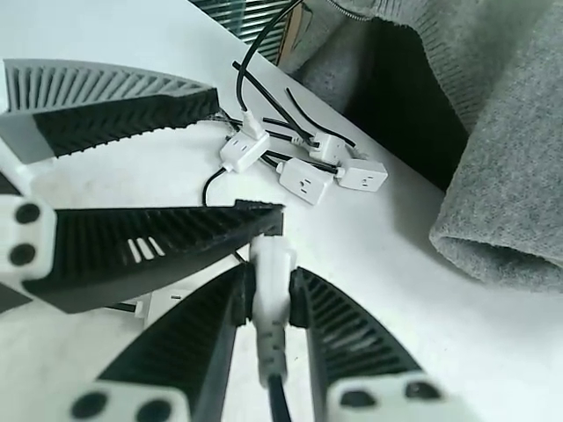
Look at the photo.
Operator: Depth reading at the point at (338, 284)?
a: 506 mm
b: 360 mm
c: 183 mm
d: 257 mm
Robot: b
Operator: distance from camera to the point at (339, 230)?
a: 272 mm
b: 403 mm
c: 885 mm
d: 597 mm
Robot: b
Operator: Which of these two is further from the camera: the point at (486, 309), the point at (389, 393)?
a: the point at (389, 393)
b: the point at (486, 309)
Robot: b
Operator: How do the point at (406, 276) and the point at (95, 258) compare, which is closer to the camera?
a: the point at (95, 258)
b: the point at (406, 276)
Robot: a
Operator: Estimate how far from the lens the point at (73, 145) is.
a: 211 mm
b: 126 mm
Robot: b
